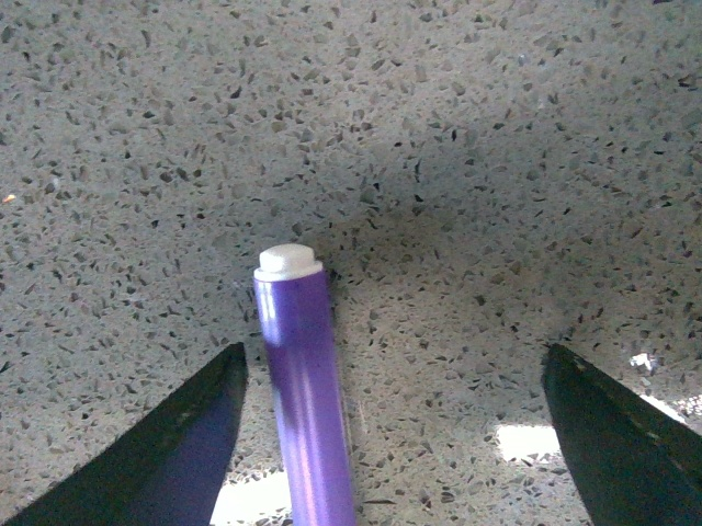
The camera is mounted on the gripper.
pixel (85, 39) depth (cm) ... 9.1
distance from pixel (553, 350) to pixel (689, 408) (cm) ... 3.4
pixel (675, 266) depth value (cm) ... 9.6
pixel (85, 39) → pixel (385, 319) length (cm) ... 8.8
pixel (385, 319) distance from lens (cm) ... 10.0
3D dist pixel (675, 266) to pixel (609, 25) (cm) ... 5.3
